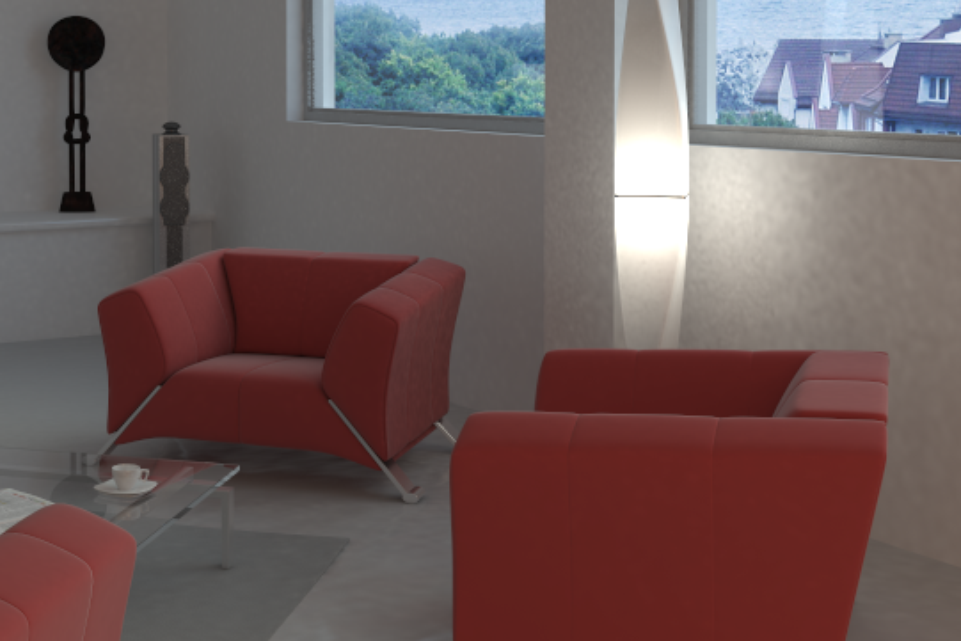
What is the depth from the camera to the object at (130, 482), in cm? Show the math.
Edge pixels: (97, 484), (155, 487)
Real size parallel to the image plane ≈ 16.4 cm
Apparent size = √((155 − 97)² + (487 − 484)²) = 58 px
Focal length ≈ 1580 px
Depth = focal length × real size / apparent size = 1580 × 16.4 / 58 = 446.8 cm
